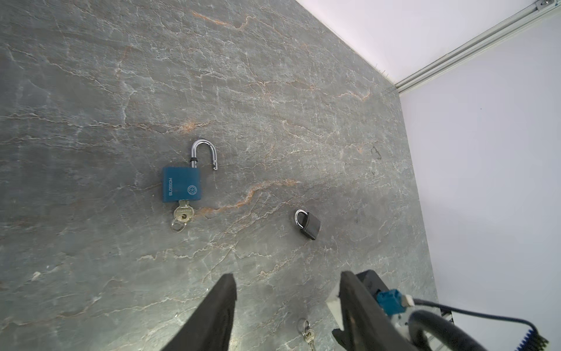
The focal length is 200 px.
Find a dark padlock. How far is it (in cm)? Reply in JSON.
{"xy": [310, 228], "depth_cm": 31.2}
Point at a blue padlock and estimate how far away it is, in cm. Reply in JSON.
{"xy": [182, 178], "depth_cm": 21.6}
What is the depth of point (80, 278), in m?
0.165
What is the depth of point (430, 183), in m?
0.632
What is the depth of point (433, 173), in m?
0.632
